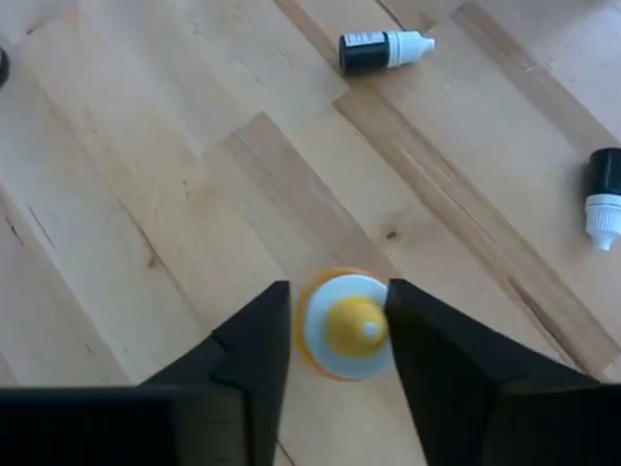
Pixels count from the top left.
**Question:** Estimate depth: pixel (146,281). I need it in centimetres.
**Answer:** 20.8cm

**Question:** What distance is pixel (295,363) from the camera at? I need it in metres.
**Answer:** 0.200m

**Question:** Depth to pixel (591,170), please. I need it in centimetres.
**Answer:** 20.4cm

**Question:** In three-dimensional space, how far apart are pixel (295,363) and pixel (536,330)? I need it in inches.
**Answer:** 4.5in

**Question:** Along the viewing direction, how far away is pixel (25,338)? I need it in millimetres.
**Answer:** 206mm

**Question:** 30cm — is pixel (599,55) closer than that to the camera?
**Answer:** Yes

